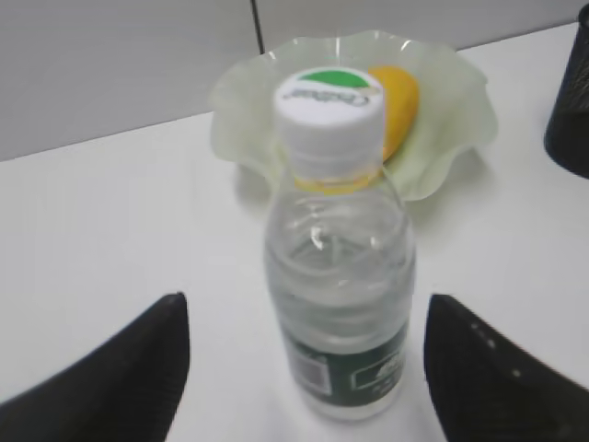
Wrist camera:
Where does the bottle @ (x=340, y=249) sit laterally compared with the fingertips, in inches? right: 0.5 inches
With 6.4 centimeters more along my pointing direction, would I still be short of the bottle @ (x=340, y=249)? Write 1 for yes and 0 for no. 0
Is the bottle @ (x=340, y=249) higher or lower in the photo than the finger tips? higher
